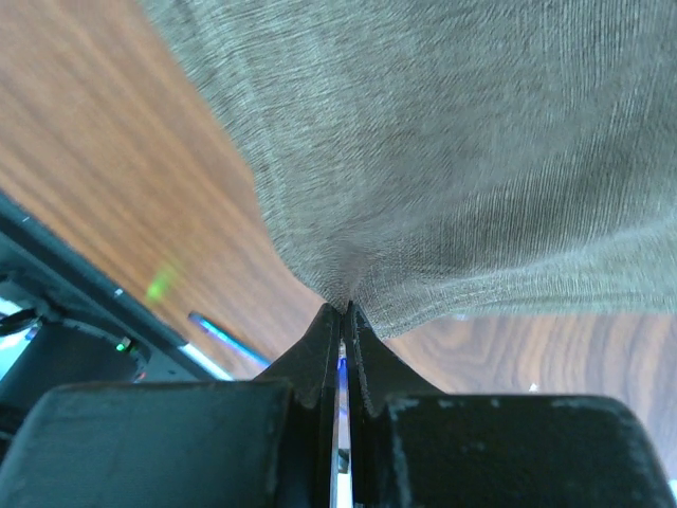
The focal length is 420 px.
the surface at (289,179) z-depth	143 mm
the surface at (184,318) depth value	252 mm
depth to the surface at (117,265)	219 mm
deeper of the surface at (603,176) and the surface at (300,336)	the surface at (300,336)
the surface at (505,221) camera depth	137 mm
the surface at (540,229) depth (from camera)	135 mm
